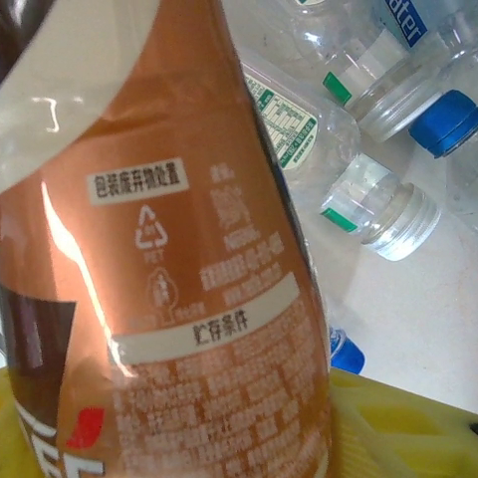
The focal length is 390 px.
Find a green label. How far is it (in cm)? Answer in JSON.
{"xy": [336, 87], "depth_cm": 21.5}
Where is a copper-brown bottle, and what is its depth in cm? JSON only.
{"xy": [164, 329], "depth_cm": 5.0}
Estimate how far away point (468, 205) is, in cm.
20.6
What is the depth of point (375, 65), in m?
0.199
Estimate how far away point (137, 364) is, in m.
0.049
